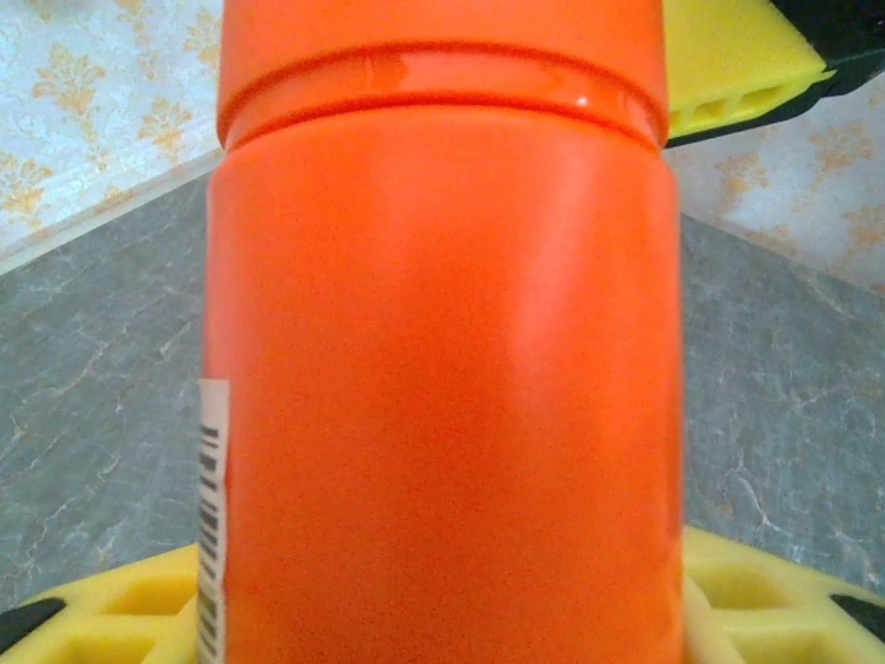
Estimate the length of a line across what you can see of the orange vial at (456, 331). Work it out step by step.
Physical size ≈ 5.1 cm
Edge pixels: (206, 331), (678, 331)
Apparent size = 678 - 206 = 472 px
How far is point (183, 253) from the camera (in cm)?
45.8
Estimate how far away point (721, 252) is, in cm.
56.4
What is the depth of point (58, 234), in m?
0.458
